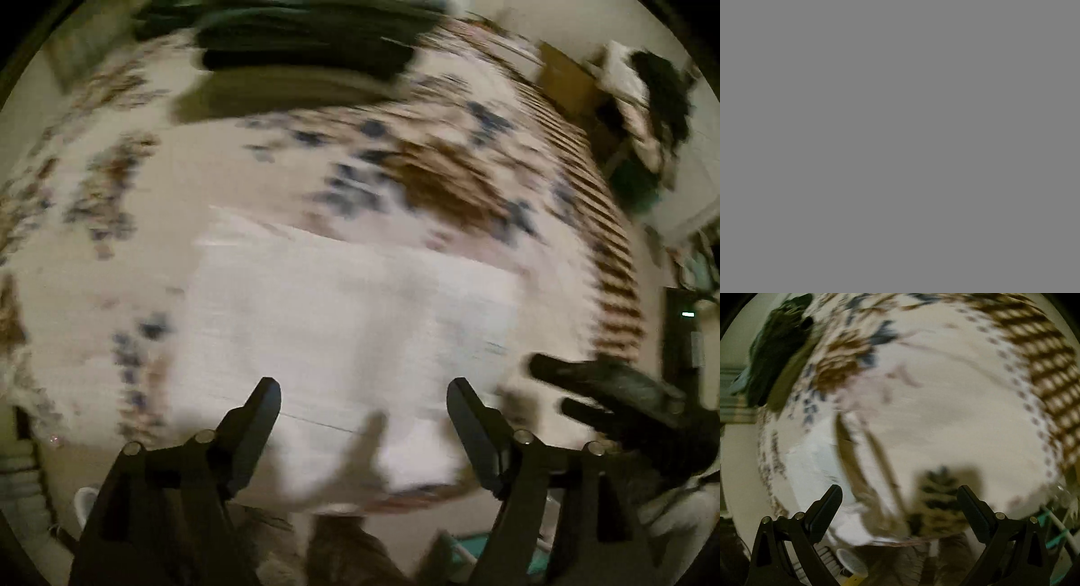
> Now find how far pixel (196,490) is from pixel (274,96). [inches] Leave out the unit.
17.3
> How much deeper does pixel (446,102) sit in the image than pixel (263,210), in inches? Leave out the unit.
3.4
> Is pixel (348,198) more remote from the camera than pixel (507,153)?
no
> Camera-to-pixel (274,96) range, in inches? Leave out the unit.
11.8
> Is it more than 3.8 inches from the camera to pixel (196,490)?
no
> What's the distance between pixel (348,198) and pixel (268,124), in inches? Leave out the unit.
6.8
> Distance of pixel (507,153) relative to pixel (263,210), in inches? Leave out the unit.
13.0
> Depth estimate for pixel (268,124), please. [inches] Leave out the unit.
11.2
